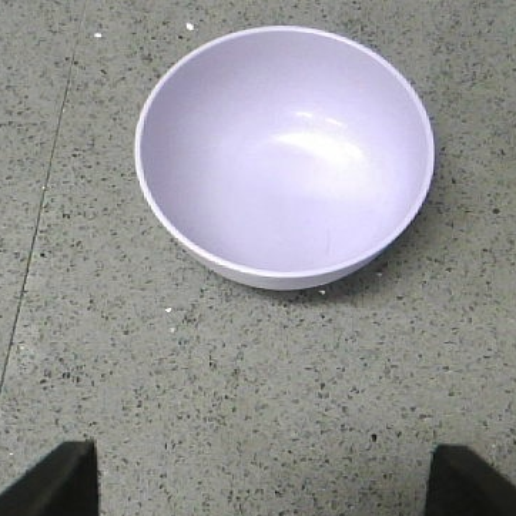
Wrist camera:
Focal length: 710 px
If I'm looking through this camera, how far away is the bowl at <285, 140>?
14.3 in, roughly.
how much left or right till im lined up with the bowl at <285, 140>
Should be 0.5 in right.
In the image, to point at the bowl at <285, 140>, up or down for the end effector?
Needs to go up.
